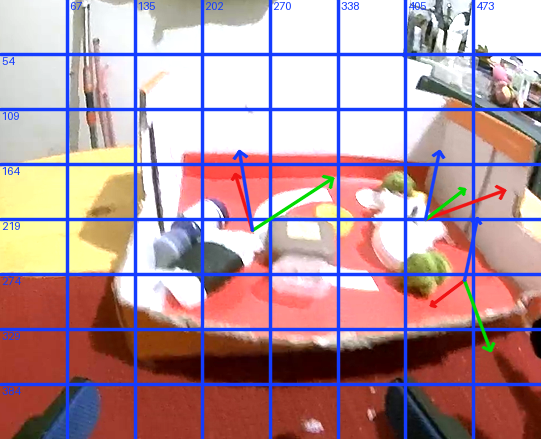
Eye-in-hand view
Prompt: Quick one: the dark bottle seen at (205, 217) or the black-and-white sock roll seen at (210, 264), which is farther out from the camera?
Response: the dark bottle

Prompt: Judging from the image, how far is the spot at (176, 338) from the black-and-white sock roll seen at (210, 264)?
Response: 0.057 meters

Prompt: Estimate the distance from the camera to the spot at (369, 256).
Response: 0.248 meters

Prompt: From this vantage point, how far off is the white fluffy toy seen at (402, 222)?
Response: 0.245 meters

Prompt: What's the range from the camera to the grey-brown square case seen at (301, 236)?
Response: 0.224 meters

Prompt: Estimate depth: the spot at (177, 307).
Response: 0.184 meters

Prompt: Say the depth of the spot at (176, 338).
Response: 0.139 meters

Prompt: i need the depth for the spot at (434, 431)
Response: 0.070 meters

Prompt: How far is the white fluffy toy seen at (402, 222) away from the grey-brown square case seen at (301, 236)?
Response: 0.081 meters

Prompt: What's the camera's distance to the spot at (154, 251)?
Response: 0.213 meters

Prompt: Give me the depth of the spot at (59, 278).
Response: 0.207 meters

